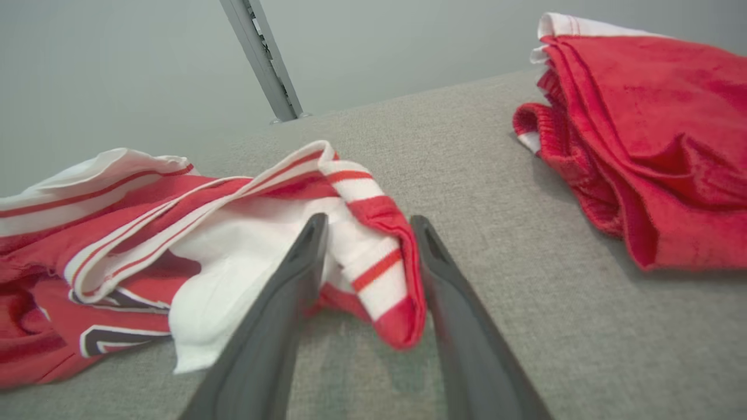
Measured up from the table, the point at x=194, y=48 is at 4.8 cm.
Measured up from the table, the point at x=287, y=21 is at 4.6 cm.
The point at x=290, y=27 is 3.6 cm above the table.
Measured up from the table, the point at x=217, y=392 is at 6.5 cm.
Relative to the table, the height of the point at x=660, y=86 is 4.0 cm.
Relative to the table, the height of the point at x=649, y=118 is 3.5 cm.
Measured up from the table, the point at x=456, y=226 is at 0.0 cm.
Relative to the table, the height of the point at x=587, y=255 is 0.0 cm.
